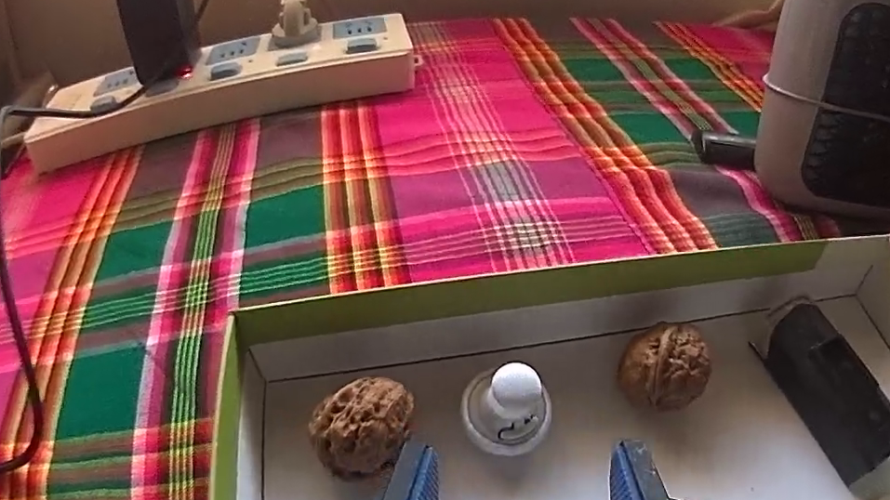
If the power strip at (359, 59) were moved slightly rightward in the frame, would it get farther from the walnut at (663, 365) in the image?
No
Taking x as the pixel column, increasing rightward, which object would argmin over x return: the walnut at (663, 365) or the power strip at (359, 59)?
The power strip
After rotating the image 180 degrees, would the power strip at (359, 59) be shown higher than the walnut at (663, 365)?
No
